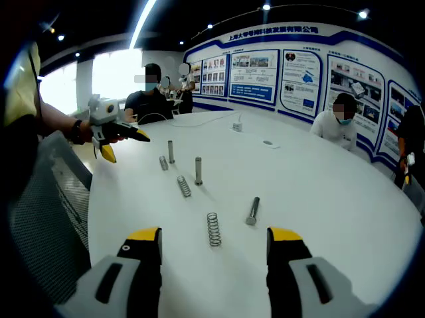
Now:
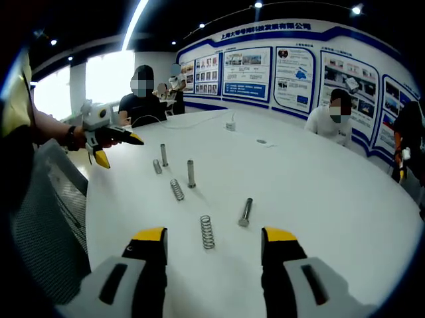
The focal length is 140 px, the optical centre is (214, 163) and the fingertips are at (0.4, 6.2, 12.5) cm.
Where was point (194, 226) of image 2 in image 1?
[200, 224]
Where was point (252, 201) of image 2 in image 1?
[259, 200]
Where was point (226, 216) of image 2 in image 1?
[232, 214]
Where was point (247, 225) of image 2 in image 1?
[254, 224]
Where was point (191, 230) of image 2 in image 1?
[197, 227]
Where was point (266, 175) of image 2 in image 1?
[272, 176]
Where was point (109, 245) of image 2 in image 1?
[110, 242]
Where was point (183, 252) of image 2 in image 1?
[187, 250]
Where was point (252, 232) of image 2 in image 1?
[259, 231]
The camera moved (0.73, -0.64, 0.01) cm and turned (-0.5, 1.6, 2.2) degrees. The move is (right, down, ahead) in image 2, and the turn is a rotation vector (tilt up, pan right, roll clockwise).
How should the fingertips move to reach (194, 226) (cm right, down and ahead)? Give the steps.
Same point in image 1: (200, 224)
Lens distortion: small
Corrected for the turn = (200, 224) rotated by (0.5, -1.6, -2.2) degrees = (198, 223)
Disparity in x = 198 - 194 = 4 px, too small to triangulate
Depth by eye ≈ 20.1 cm
Right of the camera ≈ -3.1 cm
Down from the camera ≈ 9.9 cm
From the fingertips = (right, down, depth) - fingertips = (-3.1, 9.9, 20.1) - (0.4, 6.2, 12.5) = (-3.5, 3.7, 7.6) cm
Between the fingers? no
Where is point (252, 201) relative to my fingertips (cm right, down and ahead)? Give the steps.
Same point in image 1: (259, 200)
Lens distortion: small
Corrected for the turn = (259, 200) rotated by (0.5, -1.6, -2.2) degrees = (256, 197)
Disparity in x = 256 - 252 = 4 px, too small to triangulate
Depth by eye ≈ 24.2 cm
Right of the camera ≈ 6.7 cm
Down from the camera ≈ 7.0 cm
From the fingertips = (right, down, depth) - fingertips = (6.7, 7.0, 24.2) - (0.4, 6.2, 12.5) = (6.3, 0.8, 11.7) cm
Between the fingers? no
